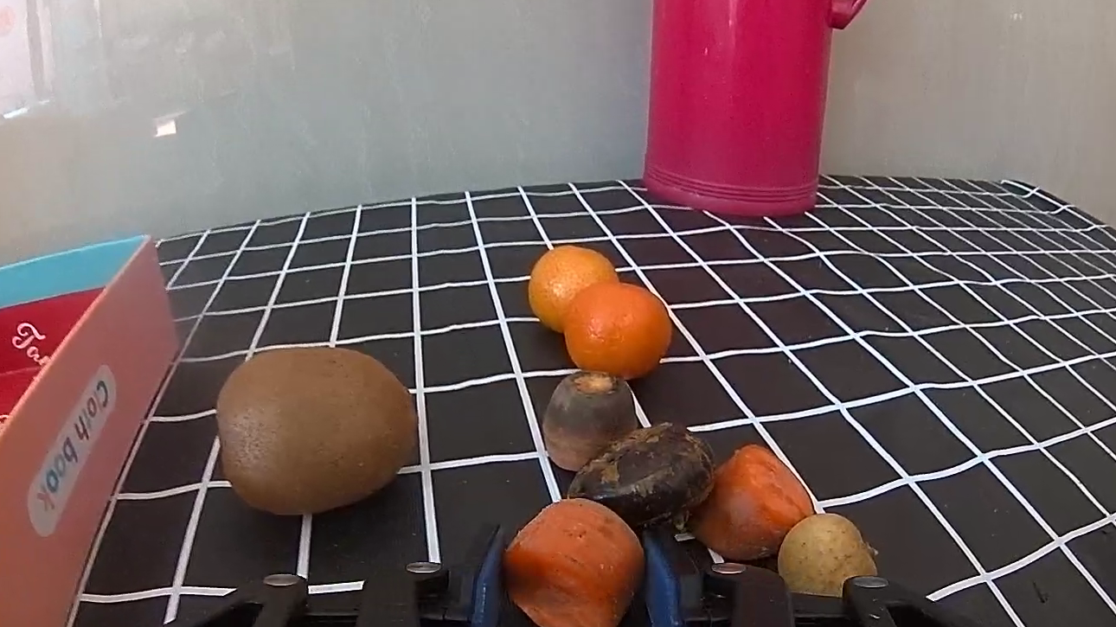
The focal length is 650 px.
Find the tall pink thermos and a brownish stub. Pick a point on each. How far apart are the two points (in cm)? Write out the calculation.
Tall pink thermos: at (740, 4), depth ≈ 34.9 cm
Brownish stub: at (586, 420), depth ≈ 19.1 cm
Gap in the image plane ≈ 27.1 cm
Depth gap = 34.9 - 19.1 = 15.8 cm
Total distance = √(gap in the image plane² + depth gap²) = √(27.1² + 15.8²) = 31.4 cm
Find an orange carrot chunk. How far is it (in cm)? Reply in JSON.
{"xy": [571, 578], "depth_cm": 12.5}
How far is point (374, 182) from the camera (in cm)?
45.9
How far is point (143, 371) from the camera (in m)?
0.217
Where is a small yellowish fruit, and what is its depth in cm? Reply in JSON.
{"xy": [825, 553], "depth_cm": 14.3}
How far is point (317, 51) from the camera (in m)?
0.397
